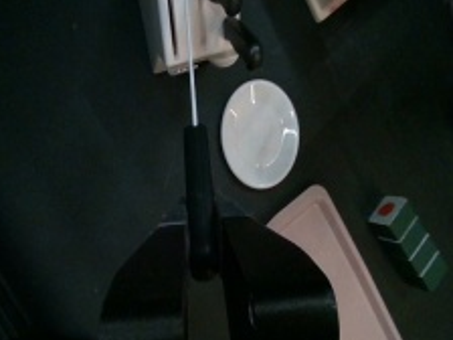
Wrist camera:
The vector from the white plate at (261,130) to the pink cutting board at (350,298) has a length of 192 millimeters.
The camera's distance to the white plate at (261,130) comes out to 374 millimeters.
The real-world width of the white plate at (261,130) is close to 93 millimeters.
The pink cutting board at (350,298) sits 389 millimeters from the camera.
